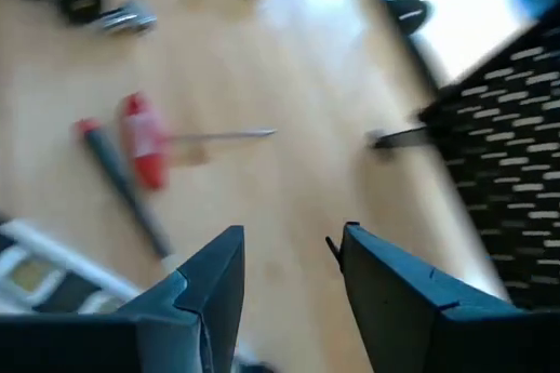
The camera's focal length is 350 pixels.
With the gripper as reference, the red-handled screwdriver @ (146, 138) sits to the left.
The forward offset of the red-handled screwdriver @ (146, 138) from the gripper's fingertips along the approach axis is 15.0 centimetres.
